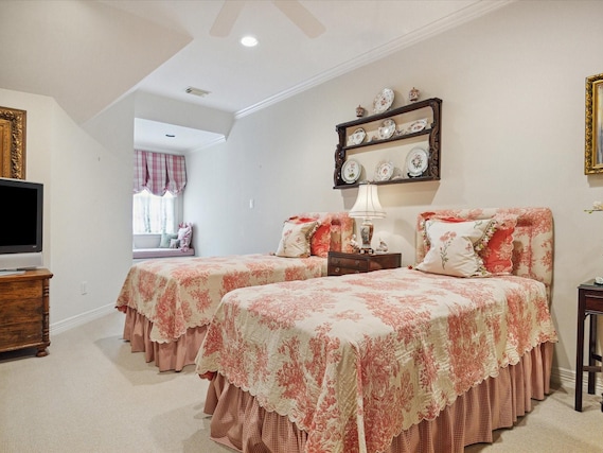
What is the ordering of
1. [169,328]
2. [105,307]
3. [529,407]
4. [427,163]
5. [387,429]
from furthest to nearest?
[105,307], [427,163], [169,328], [529,407], [387,429]

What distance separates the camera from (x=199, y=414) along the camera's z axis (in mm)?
2028

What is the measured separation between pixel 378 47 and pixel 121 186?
3289 mm

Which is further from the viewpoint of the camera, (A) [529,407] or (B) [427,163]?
(B) [427,163]

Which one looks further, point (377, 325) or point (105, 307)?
point (105, 307)

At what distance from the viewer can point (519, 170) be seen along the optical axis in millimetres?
2586

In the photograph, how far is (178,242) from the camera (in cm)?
712

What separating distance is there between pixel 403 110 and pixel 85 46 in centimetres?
272

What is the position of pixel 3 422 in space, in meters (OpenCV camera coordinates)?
(-1.55, 1.02, 1.92)

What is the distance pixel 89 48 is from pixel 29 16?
1.55ft

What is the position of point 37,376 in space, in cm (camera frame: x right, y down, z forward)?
(-181, 102, 252)

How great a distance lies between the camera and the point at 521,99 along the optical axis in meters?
2.59

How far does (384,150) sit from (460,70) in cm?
92

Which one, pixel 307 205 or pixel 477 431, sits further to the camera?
pixel 307 205

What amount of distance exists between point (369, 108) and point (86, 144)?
9.78 feet

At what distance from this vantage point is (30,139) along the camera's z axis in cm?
326

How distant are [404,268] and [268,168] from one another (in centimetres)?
270

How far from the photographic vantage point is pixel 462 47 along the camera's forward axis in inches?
115

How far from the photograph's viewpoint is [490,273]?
2420 millimetres

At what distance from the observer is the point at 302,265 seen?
3375 mm

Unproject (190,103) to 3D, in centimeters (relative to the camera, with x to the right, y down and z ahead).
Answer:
(-159, -175, 523)

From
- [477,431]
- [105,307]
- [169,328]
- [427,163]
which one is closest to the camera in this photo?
[477,431]

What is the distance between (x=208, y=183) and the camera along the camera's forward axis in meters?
6.57
